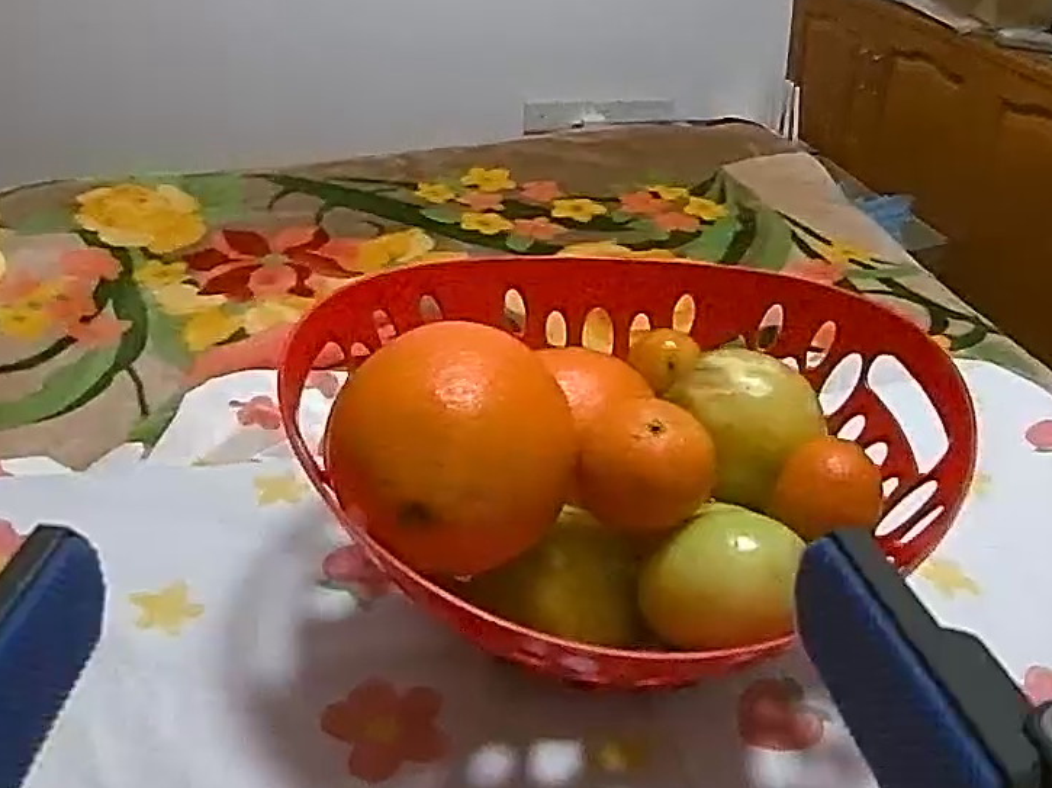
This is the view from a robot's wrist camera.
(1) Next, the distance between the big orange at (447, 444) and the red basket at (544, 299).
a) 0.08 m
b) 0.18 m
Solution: b) 0.18 m
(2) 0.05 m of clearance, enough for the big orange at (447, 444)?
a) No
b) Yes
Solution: a) No
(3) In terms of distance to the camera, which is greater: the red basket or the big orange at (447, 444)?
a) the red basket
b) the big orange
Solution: a) the red basket
